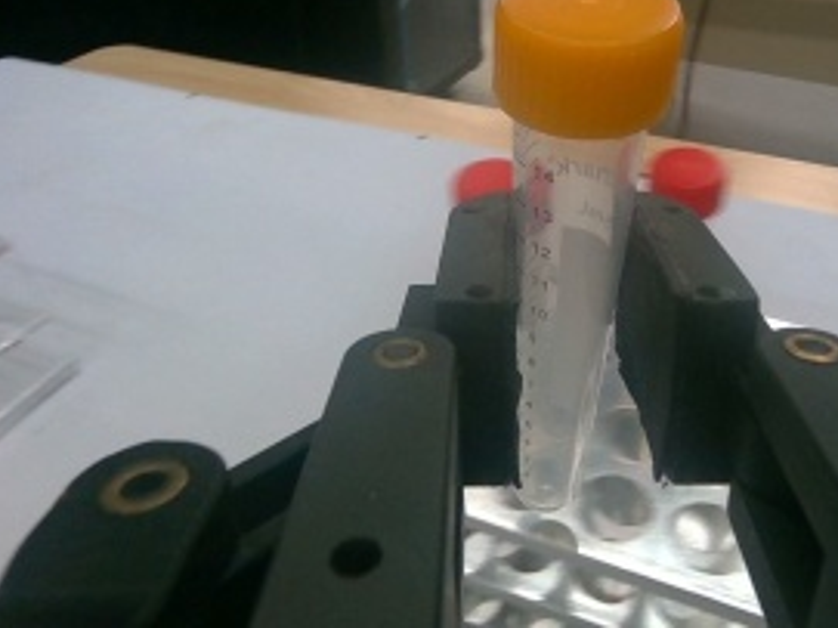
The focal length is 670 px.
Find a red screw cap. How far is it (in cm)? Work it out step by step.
Position in the image: (684, 168)
Edge pixels: (655, 159), (721, 192)
Size in pixels = sqrt((721 - 655)**2 + (192 - 159)**2) = 74 px
Real size ~ 1.9 cm
Distance from the camera = focal length * real size / size in pixels = 670 * 1.9 / 74 = 17.2 cm
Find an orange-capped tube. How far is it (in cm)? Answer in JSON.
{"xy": [589, 20], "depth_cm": 6.9}
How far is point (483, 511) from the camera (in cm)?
16.2
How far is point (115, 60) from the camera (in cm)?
61.9
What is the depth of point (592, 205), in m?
0.081
